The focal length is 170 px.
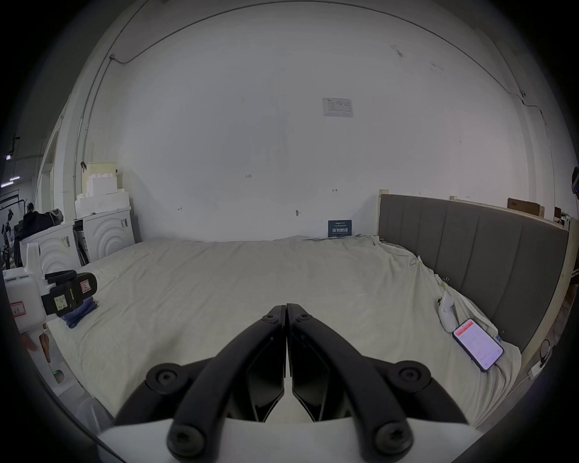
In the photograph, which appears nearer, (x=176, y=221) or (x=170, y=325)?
(x=170, y=325)

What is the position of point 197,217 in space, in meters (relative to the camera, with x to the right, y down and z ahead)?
(-0.748, -0.120, 1.257)

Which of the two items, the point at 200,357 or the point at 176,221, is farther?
the point at 176,221

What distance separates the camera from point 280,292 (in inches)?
21.34

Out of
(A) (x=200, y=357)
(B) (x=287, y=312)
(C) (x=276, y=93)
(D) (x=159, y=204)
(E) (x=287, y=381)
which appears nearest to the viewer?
(B) (x=287, y=312)

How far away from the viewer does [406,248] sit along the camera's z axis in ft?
2.333

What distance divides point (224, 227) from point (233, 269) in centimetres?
63.1

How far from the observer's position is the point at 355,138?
106.2cm

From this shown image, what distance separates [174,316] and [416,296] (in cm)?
73.9

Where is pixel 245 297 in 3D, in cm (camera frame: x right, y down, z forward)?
(-14.4, 21.3, 51.7)

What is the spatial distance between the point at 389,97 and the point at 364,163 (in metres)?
0.659

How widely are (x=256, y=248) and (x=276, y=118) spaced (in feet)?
3.001

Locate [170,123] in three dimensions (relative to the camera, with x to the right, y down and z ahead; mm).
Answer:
(-1049, -955, 1071)

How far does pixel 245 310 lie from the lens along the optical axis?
0.460 metres

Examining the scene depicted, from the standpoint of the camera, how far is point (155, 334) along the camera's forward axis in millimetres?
315

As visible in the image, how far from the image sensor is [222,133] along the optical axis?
3.598 ft

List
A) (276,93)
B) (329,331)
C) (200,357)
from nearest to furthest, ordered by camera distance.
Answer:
(329,331)
(200,357)
(276,93)

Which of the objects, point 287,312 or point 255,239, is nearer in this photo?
point 287,312

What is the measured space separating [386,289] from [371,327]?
175 mm

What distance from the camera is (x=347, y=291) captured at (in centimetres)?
51.6

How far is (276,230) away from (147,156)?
4.749 feet

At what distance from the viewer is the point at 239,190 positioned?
1196 millimetres

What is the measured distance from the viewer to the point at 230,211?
123.3cm
